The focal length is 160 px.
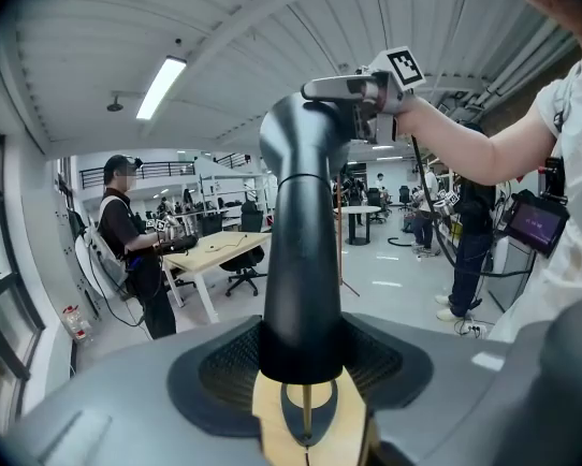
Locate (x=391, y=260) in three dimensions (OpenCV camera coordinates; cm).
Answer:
(168.9, 46.1, 243.3)

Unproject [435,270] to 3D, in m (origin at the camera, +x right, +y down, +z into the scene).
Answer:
(2.152, 0.551, 1.886)

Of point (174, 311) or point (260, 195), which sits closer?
point (174, 311)

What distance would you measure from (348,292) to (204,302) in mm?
1571

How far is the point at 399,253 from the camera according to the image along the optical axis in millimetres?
2602

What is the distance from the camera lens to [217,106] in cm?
232.1

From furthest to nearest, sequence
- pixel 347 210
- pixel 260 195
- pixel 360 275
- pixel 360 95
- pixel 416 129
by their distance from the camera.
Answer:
pixel 260 195 → pixel 347 210 → pixel 360 275 → pixel 416 129 → pixel 360 95

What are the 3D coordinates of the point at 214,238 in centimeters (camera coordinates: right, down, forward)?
(-99.4, 7.4, 199.8)

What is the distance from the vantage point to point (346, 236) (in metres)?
3.943

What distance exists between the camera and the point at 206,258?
53.04 inches

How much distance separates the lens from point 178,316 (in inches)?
65.01

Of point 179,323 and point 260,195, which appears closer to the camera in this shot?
point 179,323

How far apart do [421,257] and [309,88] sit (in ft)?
10.408

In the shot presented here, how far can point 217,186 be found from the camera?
11.972ft

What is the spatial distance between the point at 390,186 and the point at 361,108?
628.4 cm

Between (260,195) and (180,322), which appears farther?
(260,195)

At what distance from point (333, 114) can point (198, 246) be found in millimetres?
1942

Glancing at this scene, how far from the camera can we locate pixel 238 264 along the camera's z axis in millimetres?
1944

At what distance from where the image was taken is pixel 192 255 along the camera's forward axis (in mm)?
1466

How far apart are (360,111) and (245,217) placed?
217.9cm

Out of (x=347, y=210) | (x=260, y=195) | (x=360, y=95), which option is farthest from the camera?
(x=260, y=195)

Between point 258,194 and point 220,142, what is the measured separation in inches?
75.69

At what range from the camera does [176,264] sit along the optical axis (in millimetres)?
1307
